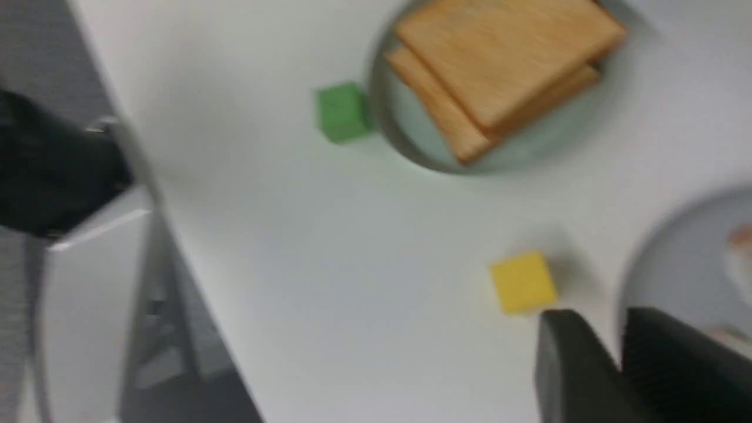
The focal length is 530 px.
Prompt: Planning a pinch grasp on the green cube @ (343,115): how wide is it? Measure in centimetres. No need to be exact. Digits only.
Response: 4

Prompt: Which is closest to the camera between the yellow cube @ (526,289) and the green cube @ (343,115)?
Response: yellow cube

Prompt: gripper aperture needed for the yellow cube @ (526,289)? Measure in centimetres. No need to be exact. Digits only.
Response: 3

